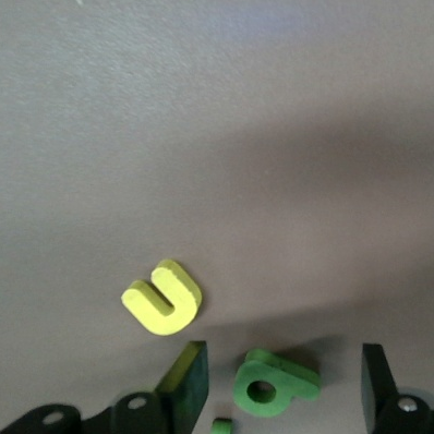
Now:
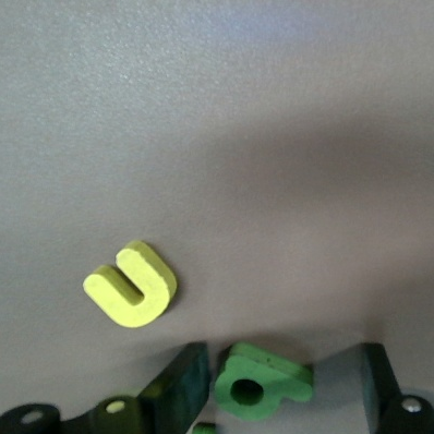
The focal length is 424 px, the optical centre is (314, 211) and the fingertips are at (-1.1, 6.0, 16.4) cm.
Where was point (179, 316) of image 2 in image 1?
[202, 324]
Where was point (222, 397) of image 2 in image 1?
[240, 396]
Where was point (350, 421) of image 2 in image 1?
[351, 418]
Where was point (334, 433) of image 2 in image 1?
[337, 428]
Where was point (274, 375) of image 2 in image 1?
[285, 377]
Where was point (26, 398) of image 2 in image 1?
[51, 399]
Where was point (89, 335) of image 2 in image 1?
[123, 341]
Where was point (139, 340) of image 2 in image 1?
[167, 346]
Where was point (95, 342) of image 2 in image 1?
[128, 348]
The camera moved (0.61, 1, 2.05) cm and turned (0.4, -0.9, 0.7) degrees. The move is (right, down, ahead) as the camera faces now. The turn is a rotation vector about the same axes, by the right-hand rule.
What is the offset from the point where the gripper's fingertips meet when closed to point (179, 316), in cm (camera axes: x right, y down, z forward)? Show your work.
Same point in image 1: (202, 324)
Lens distortion: small
With the camera's turn undone = (202, 324) rotated by (-0.4, 0.9, -0.7) degrees = (210, 328)
Parallax in x = 210 - 179 = 31 px
Pixels from centre = 210 - 314 = -104 px
Depth = (focal length · move right - pixels from centre · move ahead) / parallax = (424 · 0.61 - (-104) · 2.05) / 31 = (258.64 - (-213.2)) / 31 = 471.84 / 31 = 15.2 cm
Right of the camera = (x - centre x) · depth / focal length = (179 - 314) · 15.2 / 424 = -4.8 cm
Down from the camera = (y - centre y) · depth / focal length = (316 - 211) · 15.2 / 424 = 3.8 cm
From the fingertips = (right, down, depth) - fingertips = (-4.8, 3.8, 15.2) - (-1.1, 6.0, 16.4) = (-3.7, -2.2, -1.2) cm
Between the fingers? no
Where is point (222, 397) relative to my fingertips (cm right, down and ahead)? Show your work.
Same point in image 1: (240, 396)
Lens distortion: small
With the camera's turn undone = (240, 396) rotated by (-0.4, 0.9, -0.7) degrees = (249, 400)
Parallax in x = 249 - 222 = 27 px
Pixels from centre = 249 - 314 = -65 px
Depth = (focal length · move right - pixels from centre · move ahead) / parallax = (424 · 0.61 - (-65) · 2.05) / 27 = (258.64 - (-133.25)) / 27 = 391.89 / 27 = 14.5 cm
Right of the camera = (x - centre x) · depth / focal length = (222 - 314) · 14.5 / 424 = -3.1 cm
Down from the camera = (y - centre y) · depth / focal length = (397 - 211) · 14.5 / 424 = 6.4 cm
From the fingertips = (right, down, depth) - fingertips = (-3.1, 6.4, 14.5) - (-1.1, 6.0, 16.4) = (-2.0, 0.4, -1.9) cm
Between the fingers? maybe
